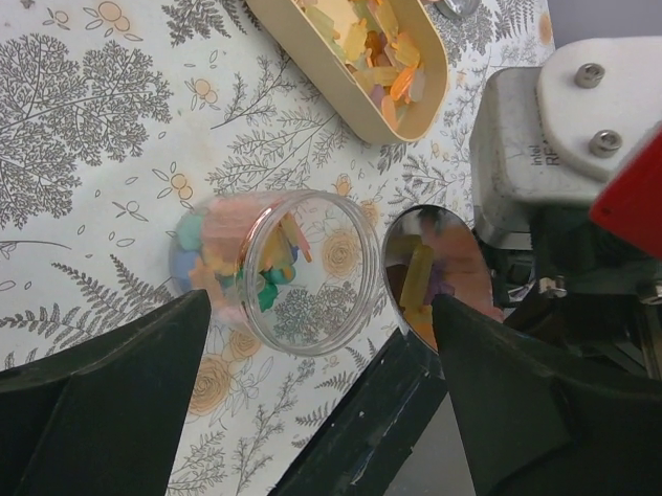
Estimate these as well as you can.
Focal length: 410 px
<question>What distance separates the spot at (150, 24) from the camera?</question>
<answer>That's 9.1 inches.</answer>
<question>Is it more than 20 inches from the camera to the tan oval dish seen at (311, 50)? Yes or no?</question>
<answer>no</answer>
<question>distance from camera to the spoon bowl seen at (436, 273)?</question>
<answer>The spoon bowl seen at (436, 273) sits about 6.9 inches away.</answer>
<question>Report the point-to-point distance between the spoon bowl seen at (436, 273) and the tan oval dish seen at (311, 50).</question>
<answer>Straight line: 7.0 inches.</answer>
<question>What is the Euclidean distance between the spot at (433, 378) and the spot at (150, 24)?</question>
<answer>Around 16.2 inches.</answer>
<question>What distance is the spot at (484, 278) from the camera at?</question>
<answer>Roughly 7.2 inches.</answer>
